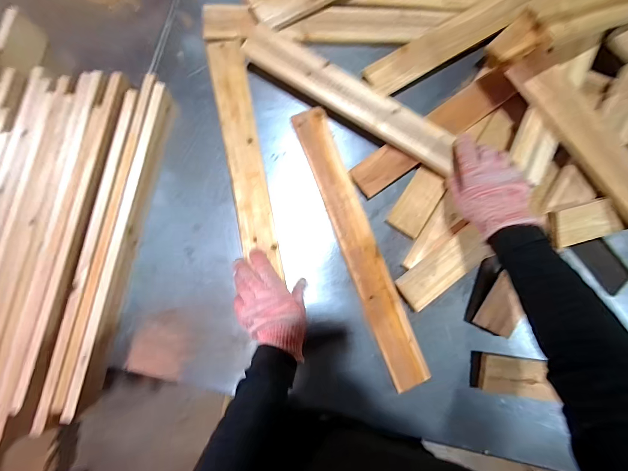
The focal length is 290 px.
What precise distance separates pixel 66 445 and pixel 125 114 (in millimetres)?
1323

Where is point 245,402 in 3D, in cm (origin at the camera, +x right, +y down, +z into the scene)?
(-8.1, 19.7, 34.5)

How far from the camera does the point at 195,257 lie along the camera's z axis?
1.611 feet

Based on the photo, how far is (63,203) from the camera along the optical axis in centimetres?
42.9

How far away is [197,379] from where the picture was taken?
0.484 meters

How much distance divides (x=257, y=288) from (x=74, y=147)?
0.346 meters

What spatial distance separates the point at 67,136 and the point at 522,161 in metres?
0.707

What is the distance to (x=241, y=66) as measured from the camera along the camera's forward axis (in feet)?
1.651

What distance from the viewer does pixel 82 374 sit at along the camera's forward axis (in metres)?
0.406

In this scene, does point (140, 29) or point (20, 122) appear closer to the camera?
point (20, 122)

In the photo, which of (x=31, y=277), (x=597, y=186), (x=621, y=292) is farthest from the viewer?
(x=621, y=292)

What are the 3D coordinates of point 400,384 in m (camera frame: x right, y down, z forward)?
(0.138, 0.239, 0.469)

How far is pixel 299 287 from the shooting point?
0.476 metres

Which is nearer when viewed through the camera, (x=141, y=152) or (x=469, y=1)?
(x=141, y=152)

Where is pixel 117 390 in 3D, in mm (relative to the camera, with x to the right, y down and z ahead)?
(-809, 641, 1206)

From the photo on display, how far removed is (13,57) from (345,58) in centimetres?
53.5

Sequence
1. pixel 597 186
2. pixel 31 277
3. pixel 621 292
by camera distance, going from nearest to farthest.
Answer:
pixel 31 277, pixel 597 186, pixel 621 292

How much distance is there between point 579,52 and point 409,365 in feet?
1.863

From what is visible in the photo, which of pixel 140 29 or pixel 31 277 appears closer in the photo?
pixel 31 277

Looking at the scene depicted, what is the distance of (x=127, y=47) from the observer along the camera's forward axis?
1.638 ft

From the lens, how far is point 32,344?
40.7 cm

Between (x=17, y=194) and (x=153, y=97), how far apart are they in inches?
9.57

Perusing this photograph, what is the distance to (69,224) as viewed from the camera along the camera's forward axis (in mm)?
427
